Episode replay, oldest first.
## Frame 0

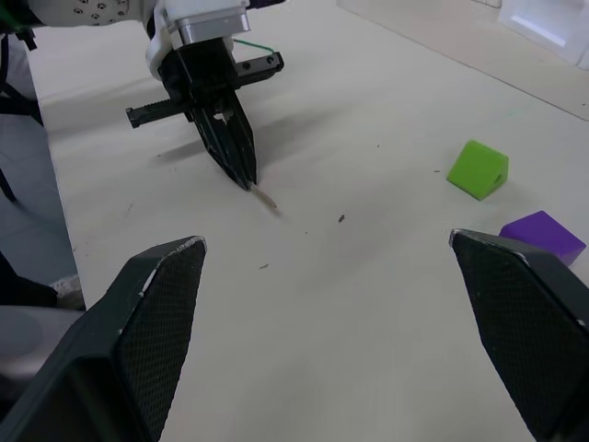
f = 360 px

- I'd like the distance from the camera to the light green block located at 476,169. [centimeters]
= 24.4
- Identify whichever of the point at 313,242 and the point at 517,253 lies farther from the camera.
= point at 313,242
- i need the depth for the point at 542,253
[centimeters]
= 7.4
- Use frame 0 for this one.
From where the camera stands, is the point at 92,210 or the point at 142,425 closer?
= point at 142,425
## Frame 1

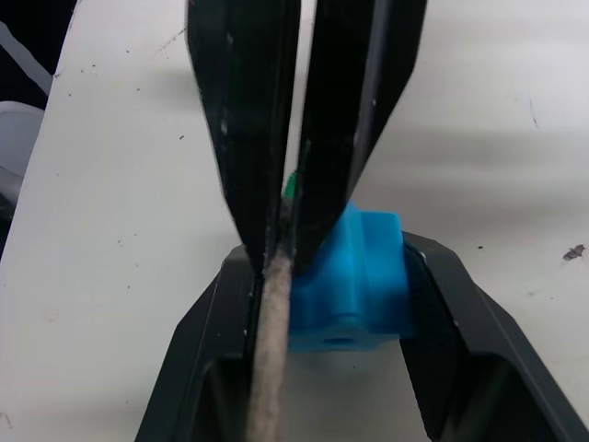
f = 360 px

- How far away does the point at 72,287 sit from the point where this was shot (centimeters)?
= 9.9
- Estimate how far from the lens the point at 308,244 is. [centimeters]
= 6.4
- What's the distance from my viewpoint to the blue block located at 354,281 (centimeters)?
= 7.2
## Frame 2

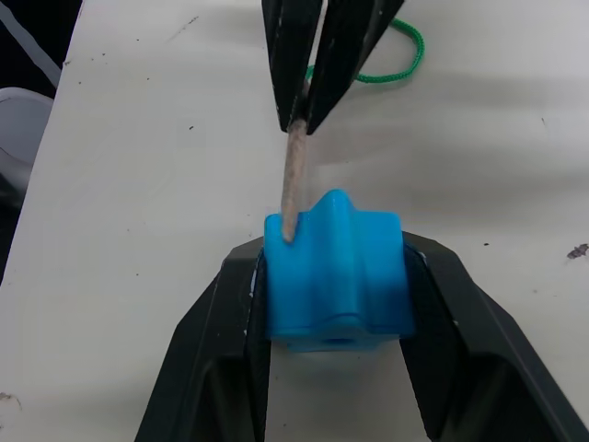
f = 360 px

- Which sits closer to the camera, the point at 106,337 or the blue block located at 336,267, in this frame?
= blue block located at 336,267
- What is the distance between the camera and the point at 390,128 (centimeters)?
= 11.9
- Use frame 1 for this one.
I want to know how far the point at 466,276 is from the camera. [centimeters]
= 7.0
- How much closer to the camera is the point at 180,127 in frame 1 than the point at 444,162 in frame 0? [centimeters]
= 15.5
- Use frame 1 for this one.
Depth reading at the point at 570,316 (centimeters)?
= 9.3
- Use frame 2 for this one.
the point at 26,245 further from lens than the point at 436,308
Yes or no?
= Yes
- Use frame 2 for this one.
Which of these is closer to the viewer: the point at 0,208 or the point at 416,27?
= point at 416,27
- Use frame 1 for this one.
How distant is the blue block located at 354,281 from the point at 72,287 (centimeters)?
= 7.9
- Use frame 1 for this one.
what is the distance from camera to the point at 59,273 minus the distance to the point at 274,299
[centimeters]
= 3.8
